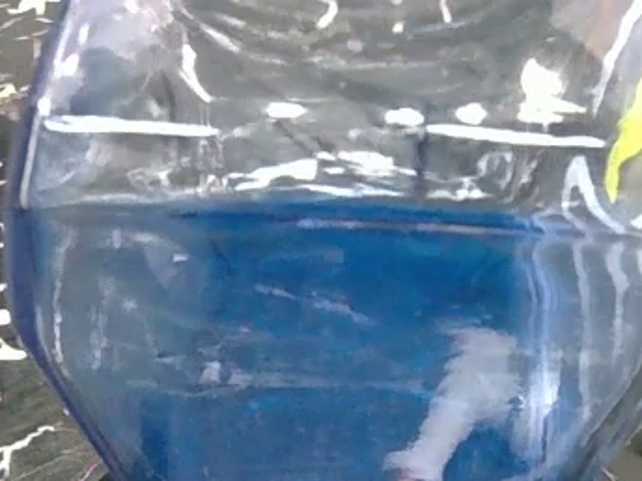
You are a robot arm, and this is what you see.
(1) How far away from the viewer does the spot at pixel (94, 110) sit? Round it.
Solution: About 6 centimeters.
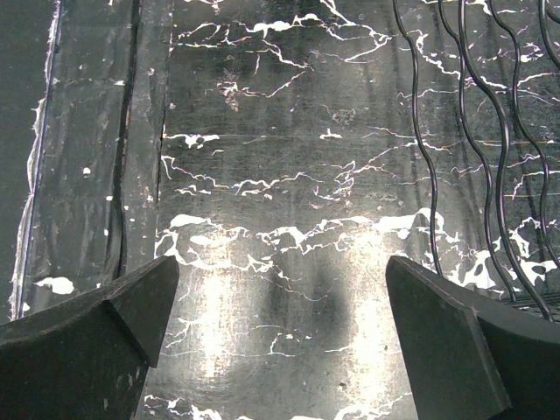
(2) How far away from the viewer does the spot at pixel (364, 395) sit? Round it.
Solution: About 26 centimeters.
